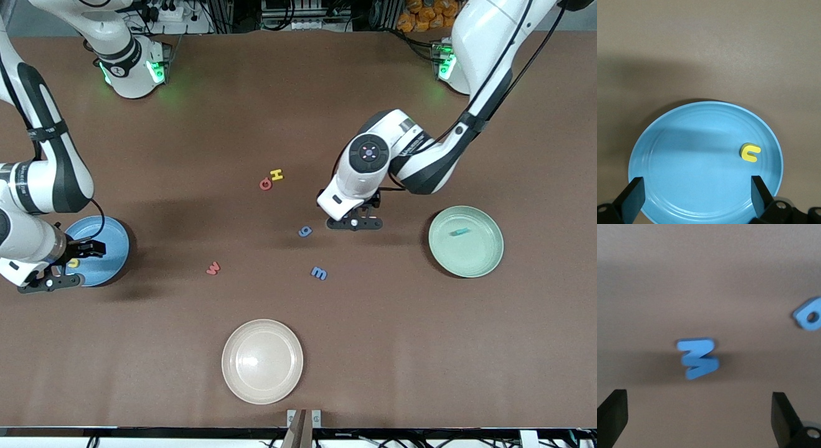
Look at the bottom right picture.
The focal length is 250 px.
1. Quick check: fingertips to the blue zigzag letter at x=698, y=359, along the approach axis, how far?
Roughly 6 cm
